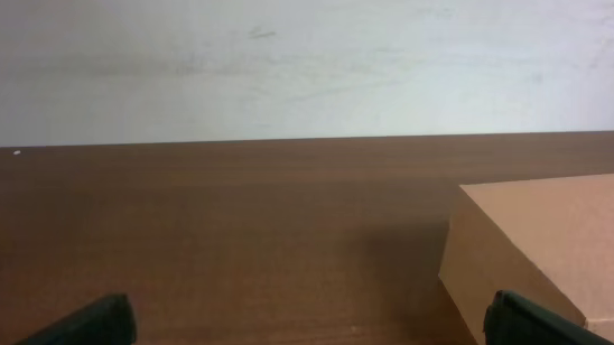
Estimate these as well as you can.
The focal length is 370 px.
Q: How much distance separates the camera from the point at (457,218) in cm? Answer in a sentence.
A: The depth of the point at (457,218) is 29.8 centimeters.
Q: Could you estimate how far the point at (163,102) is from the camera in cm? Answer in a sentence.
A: The point at (163,102) appears at a camera distance of 60.0 centimeters.
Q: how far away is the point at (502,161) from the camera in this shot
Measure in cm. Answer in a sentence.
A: In this image, the depth of the point at (502,161) is roughly 54.0 centimeters.
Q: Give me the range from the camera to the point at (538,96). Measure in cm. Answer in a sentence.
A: The range from the camera to the point at (538,96) is 60.7 centimeters.
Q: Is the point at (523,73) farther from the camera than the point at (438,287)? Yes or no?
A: yes
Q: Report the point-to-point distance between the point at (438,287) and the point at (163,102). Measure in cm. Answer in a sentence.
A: The vector from the point at (438,287) to the point at (163,102) has a length of 49.8 centimeters.
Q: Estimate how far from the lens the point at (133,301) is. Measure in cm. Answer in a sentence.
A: From the lens, the point at (133,301) is about 32.1 centimeters away.
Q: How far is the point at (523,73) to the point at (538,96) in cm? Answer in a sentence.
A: Taking depth into account, the point at (523,73) and the point at (538,96) are 5.4 centimeters apart.
